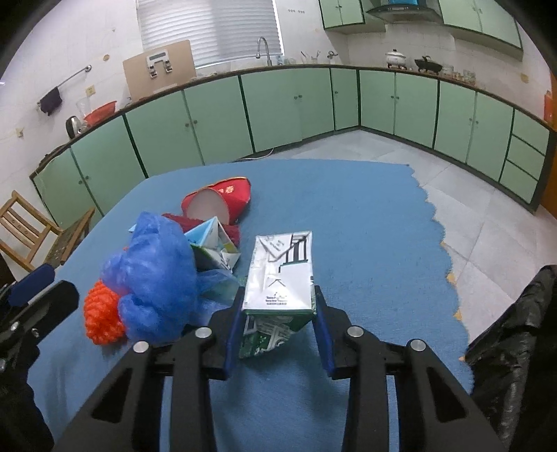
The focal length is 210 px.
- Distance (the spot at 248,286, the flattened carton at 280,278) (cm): 1.8
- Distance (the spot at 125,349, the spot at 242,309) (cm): 14.0
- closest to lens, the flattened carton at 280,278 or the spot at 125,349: flattened carton at 280,278
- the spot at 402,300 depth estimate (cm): 13.9
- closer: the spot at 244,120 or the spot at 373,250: spot at 373,250
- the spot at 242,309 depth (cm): 10.2
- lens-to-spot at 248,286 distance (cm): 11.3
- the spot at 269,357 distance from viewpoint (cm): 12.9
